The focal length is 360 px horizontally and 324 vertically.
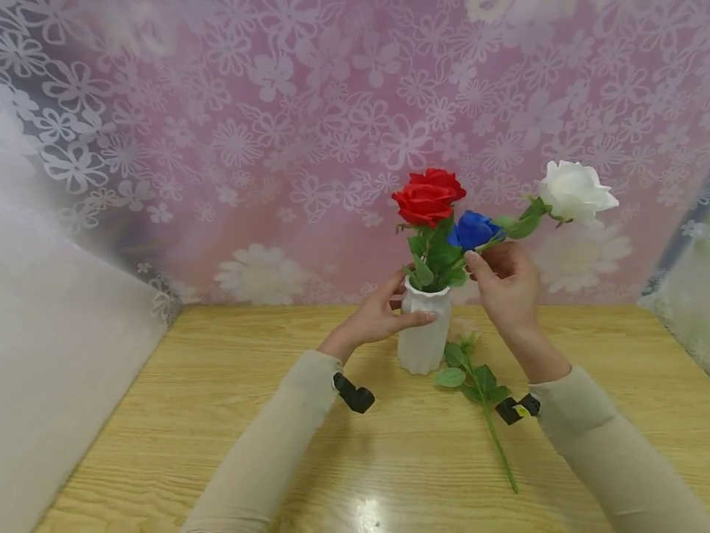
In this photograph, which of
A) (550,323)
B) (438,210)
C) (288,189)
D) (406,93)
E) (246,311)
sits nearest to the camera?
(438,210)

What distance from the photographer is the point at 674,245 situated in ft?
2.045

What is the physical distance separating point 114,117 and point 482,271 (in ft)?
1.734

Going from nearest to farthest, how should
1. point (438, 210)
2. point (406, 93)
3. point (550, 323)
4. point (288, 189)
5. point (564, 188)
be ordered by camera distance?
1. point (564, 188)
2. point (438, 210)
3. point (406, 93)
4. point (288, 189)
5. point (550, 323)

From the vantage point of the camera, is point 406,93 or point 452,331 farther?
point 452,331

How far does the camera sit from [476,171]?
21.16 inches

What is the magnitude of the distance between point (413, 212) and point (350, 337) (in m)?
0.194

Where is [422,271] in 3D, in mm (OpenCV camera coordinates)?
(92, 8, 479)

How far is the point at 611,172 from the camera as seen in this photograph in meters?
0.535

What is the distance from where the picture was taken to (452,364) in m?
0.611

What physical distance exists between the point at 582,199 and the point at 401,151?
0.275 meters

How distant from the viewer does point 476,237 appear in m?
0.447

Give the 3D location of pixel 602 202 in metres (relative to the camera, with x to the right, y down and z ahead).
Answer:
(0.242, -0.070, 0.331)

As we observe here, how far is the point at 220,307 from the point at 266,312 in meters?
0.108

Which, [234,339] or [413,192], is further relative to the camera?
[234,339]

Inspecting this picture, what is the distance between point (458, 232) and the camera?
1.537ft

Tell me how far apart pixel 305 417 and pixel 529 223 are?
349 mm

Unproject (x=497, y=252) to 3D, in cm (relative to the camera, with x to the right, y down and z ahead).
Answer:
(17.7, -1.9, 43.1)

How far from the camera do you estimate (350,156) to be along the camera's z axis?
541 millimetres

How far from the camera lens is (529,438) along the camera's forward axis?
50.3 cm

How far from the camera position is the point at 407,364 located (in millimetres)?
609

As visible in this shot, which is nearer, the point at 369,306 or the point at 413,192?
the point at 413,192

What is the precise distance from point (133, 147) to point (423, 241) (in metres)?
0.435
